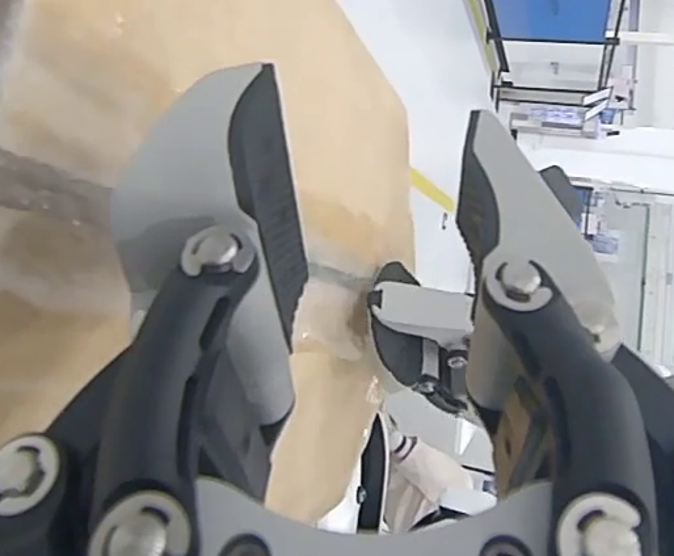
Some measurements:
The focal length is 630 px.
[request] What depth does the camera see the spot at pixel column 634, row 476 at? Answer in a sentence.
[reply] From the look of it, the spot at pixel column 634, row 476 is 6.9 centimetres from the camera.
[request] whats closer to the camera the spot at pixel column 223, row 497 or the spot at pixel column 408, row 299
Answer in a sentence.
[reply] Of the spot at pixel column 223, row 497 and the spot at pixel column 408, row 299, the lower depth value goes to the spot at pixel column 223, row 497.
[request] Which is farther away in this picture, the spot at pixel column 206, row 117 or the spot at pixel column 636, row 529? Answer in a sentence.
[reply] Between the spot at pixel column 206, row 117 and the spot at pixel column 636, row 529, the one lying at greater depth is the spot at pixel column 206, row 117.
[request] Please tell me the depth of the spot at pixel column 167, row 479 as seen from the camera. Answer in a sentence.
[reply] Relative to the camera, the spot at pixel column 167, row 479 sits at a depth of 7.3 centimetres.
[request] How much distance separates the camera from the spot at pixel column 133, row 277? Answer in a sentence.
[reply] Along the camera's viewing axis, the spot at pixel column 133, row 277 is 10.5 centimetres out.
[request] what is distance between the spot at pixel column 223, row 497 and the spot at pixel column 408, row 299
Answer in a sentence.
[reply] As the crow flies, the spot at pixel column 223, row 497 to the spot at pixel column 408, row 299 is 23.3 centimetres.
